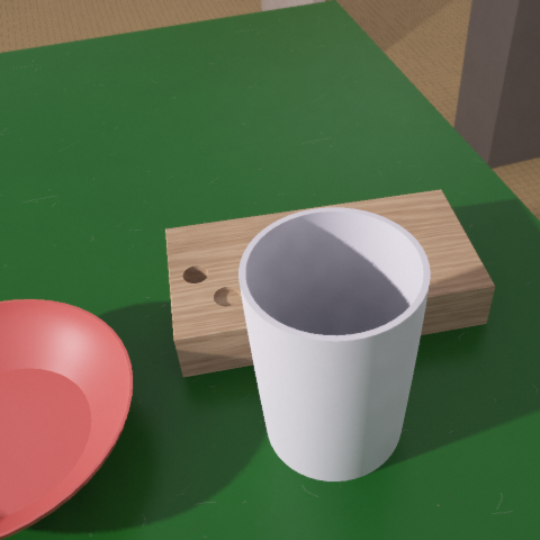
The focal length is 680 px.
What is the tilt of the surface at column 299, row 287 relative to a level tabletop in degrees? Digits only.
88
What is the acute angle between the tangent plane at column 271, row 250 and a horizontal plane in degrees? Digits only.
89
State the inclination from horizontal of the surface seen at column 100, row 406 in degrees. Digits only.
37
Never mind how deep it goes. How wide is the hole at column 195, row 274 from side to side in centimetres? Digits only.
1.4
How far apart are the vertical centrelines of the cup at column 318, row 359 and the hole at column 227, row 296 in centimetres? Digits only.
8.2
